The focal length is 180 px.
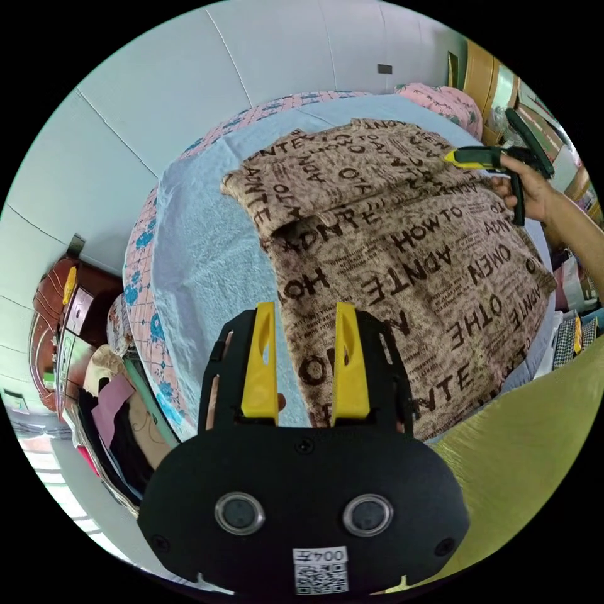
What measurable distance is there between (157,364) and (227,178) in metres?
0.52

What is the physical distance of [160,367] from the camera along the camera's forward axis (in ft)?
1.19

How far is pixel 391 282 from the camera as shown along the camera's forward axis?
0.30 m

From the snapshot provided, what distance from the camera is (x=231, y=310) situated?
0.35m

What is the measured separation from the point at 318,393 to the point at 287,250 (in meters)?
0.26

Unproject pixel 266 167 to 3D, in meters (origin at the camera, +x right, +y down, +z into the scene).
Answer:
(-0.097, -0.374, 0.386)

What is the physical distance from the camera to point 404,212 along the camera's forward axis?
329 mm

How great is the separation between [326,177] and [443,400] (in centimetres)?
54.0

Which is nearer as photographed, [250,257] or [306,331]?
[306,331]

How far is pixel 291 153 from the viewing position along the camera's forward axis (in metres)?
0.43

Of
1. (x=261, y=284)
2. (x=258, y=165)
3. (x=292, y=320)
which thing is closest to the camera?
(x=292, y=320)

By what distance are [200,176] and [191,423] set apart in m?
0.80

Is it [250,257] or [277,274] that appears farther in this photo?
[250,257]

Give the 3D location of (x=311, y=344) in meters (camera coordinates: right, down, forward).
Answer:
(0.016, 0.064, 0.300)

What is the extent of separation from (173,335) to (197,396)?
147 millimetres

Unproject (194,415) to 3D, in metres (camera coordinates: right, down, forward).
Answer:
(-0.233, 0.232, 0.297)

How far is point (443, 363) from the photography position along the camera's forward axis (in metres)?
0.26

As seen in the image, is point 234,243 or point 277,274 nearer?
point 277,274

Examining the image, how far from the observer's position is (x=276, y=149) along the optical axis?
0.43 meters

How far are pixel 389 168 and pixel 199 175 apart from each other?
65.1 centimetres

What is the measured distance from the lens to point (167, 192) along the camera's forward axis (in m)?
0.49

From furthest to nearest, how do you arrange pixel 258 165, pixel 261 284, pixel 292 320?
pixel 258 165 > pixel 261 284 > pixel 292 320

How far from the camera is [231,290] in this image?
1.189 feet
